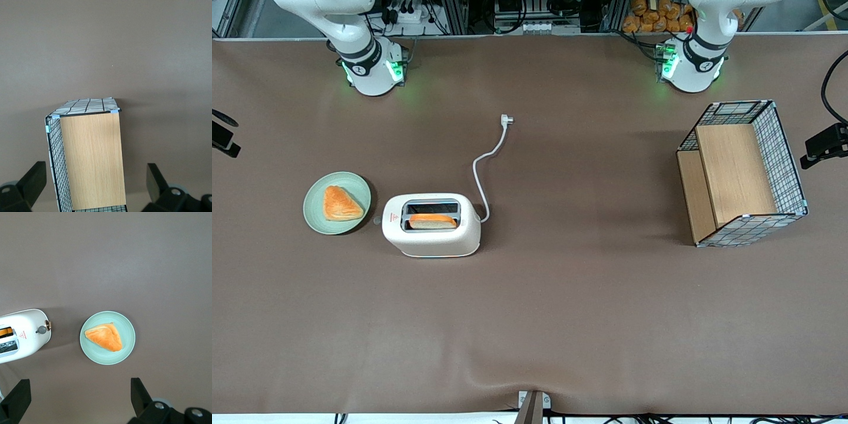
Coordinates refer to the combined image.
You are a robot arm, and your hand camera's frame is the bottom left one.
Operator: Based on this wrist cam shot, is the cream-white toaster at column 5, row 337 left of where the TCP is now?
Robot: Yes
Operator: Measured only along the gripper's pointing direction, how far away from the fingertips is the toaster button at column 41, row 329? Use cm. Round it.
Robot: 33 centimeters
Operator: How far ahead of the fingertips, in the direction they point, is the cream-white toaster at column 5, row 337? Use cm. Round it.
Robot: 32 centimeters
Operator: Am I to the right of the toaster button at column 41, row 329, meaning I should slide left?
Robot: Yes
